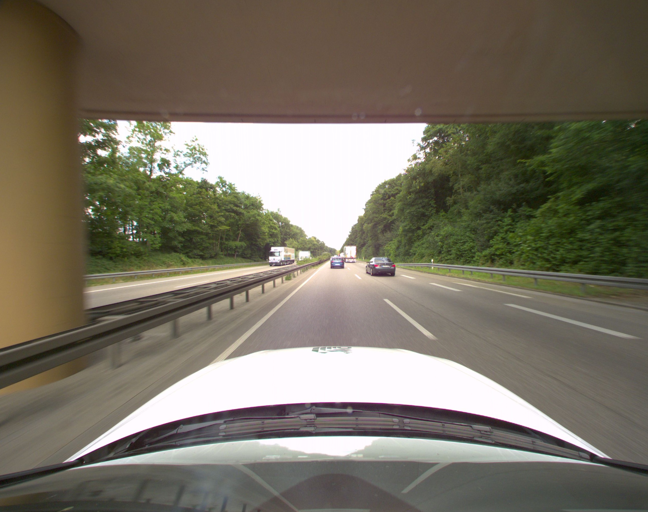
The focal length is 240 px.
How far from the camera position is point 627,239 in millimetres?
9560

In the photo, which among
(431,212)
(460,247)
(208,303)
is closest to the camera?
(208,303)

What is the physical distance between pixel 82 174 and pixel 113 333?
7.83 feet

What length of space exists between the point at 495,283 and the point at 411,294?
20.9 feet

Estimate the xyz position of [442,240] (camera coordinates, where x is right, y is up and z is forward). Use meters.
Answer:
(12.22, 1.51, 25.92)

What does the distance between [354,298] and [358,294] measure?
0.96 metres

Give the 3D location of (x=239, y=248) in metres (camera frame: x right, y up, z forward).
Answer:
(-18.80, 1.35, 51.15)

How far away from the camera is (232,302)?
8737mm

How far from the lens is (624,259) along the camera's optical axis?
31.2ft

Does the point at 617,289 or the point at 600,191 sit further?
the point at 600,191

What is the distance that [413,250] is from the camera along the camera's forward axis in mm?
34923

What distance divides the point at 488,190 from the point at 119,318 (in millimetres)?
22259

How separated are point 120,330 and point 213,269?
34.5 m

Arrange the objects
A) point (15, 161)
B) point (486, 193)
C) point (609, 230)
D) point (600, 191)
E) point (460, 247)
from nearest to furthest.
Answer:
point (15, 161) < point (609, 230) < point (600, 191) < point (486, 193) < point (460, 247)

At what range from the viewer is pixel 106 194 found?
676 inches

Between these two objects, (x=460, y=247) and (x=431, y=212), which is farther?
(x=431, y=212)

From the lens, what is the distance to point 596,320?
18.3 feet

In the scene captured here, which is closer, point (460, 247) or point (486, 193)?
point (486, 193)

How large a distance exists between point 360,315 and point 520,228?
15609 millimetres

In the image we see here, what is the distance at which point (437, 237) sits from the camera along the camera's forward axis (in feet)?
87.4

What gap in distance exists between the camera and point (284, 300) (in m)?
8.50

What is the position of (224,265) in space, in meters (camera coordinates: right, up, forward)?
(-15.82, -1.65, 36.91)

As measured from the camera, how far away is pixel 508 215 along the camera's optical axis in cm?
1784
